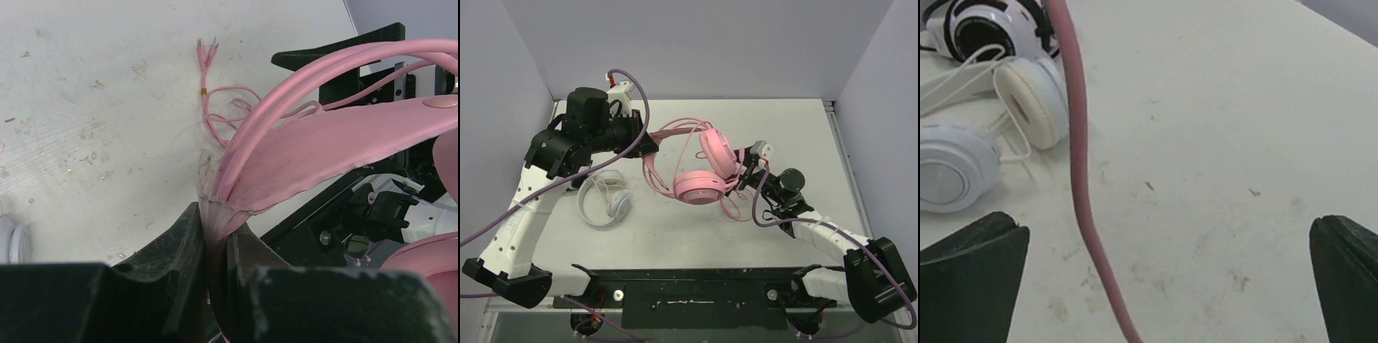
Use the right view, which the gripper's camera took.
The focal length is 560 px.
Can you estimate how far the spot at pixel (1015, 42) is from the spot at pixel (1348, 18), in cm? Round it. 42 centimetres.
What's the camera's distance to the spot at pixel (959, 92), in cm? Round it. 58 centimetres.
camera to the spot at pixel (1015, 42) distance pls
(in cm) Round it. 56 centimetres.
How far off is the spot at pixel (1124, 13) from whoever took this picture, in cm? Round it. 73 centimetres.
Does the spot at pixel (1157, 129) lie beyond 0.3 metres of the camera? Yes.
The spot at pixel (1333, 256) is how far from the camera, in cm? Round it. 13 centimetres.
